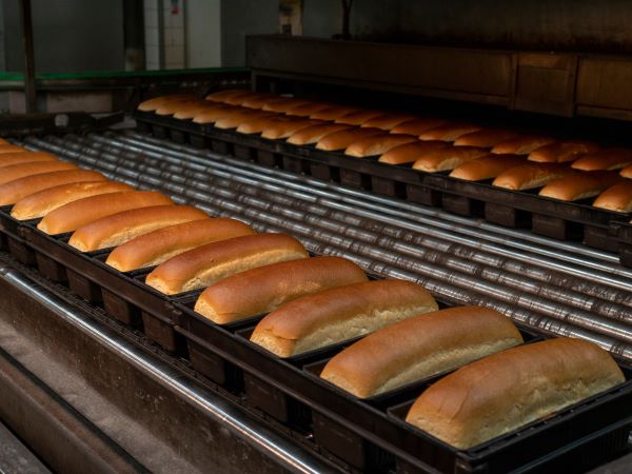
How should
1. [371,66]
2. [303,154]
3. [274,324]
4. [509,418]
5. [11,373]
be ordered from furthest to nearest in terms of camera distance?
[371,66] > [303,154] > [11,373] > [274,324] > [509,418]

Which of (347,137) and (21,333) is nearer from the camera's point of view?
(21,333)

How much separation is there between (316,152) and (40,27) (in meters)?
7.30

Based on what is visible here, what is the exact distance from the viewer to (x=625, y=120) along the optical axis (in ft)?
12.0

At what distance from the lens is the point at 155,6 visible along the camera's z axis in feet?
34.8

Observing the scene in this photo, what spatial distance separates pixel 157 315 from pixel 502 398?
90 centimetres

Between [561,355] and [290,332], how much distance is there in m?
0.56

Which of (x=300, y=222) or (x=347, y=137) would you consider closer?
(x=300, y=222)

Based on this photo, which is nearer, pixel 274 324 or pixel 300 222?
pixel 274 324

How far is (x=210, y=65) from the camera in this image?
10695 millimetres

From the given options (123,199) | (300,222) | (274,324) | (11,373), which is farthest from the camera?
(300,222)

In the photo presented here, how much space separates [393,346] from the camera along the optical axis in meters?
1.70

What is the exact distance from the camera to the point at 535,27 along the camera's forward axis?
418 cm

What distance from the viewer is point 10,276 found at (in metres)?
2.69

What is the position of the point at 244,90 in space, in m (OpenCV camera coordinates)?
(-0.52, -1.08, 6.09)

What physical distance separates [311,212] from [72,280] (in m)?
1.18

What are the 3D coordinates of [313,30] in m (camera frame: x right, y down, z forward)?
(-0.02, -1.42, 5.71)

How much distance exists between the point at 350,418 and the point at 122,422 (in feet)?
2.66

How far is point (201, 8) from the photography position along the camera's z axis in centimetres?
1050

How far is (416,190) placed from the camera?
3486mm

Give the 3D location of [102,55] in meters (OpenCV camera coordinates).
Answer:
(-2.75, -2.34, 10.70)

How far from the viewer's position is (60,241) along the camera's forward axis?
8.17 ft

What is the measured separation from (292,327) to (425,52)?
2909mm
